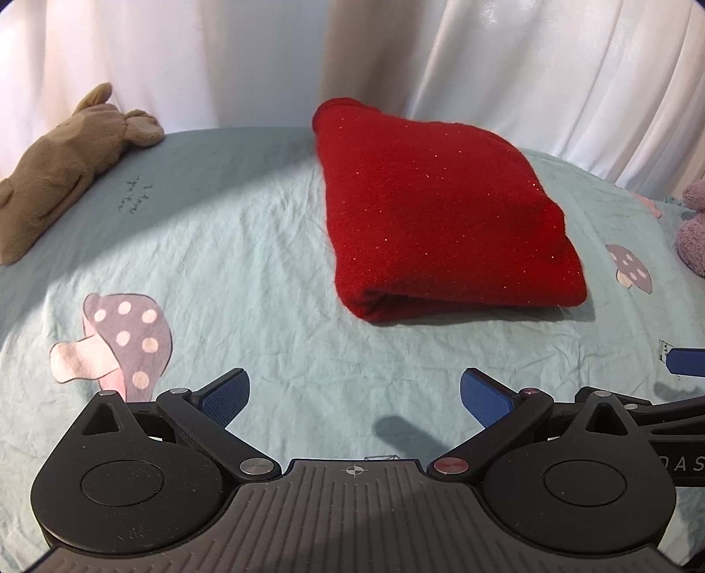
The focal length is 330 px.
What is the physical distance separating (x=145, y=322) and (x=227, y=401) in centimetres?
20.5

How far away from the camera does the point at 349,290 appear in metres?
0.220

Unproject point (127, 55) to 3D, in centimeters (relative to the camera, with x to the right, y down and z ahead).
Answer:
(-40.0, -41.5, 35.4)

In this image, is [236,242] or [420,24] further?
[420,24]

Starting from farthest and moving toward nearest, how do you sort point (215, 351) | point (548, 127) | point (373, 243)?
point (548, 127) → point (215, 351) → point (373, 243)

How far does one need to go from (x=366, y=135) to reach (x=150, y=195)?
29.5cm

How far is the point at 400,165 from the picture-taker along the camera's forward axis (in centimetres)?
24.3

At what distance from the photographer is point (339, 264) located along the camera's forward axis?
0.224 meters

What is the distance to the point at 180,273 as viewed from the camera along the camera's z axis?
0.291m

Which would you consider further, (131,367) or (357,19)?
(357,19)

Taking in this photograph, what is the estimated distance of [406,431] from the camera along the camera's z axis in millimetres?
209

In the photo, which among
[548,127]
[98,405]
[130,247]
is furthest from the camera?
[548,127]

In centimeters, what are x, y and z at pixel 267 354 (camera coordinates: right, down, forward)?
(-6.8, 4.6, 24.4)

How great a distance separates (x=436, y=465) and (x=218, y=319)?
0.244 m

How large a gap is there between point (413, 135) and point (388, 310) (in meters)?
0.169

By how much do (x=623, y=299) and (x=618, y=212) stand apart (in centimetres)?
23.7

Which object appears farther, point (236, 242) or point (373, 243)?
point (236, 242)

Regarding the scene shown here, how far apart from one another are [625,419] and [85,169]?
60.2cm

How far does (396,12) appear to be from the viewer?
1.152ft

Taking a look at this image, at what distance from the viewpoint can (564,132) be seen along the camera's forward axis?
50.2cm

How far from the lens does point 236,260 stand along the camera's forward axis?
0.999 ft

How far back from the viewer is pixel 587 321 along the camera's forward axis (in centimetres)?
27.9

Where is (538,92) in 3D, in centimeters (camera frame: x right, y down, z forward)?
(32.7, -36.0, 44.6)
